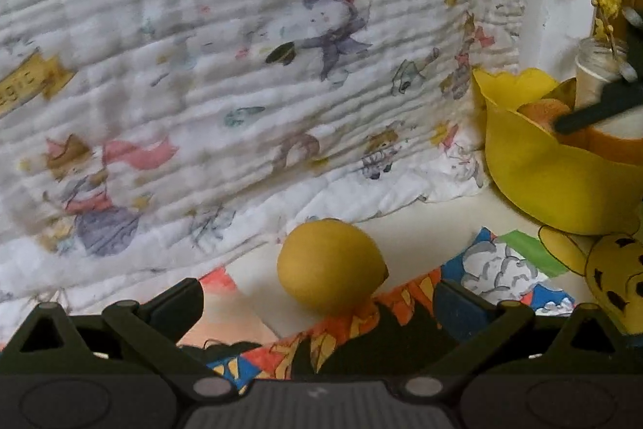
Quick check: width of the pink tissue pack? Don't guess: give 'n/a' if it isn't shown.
n/a
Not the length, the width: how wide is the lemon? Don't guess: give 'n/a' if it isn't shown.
Somewhere near 6.0 cm.
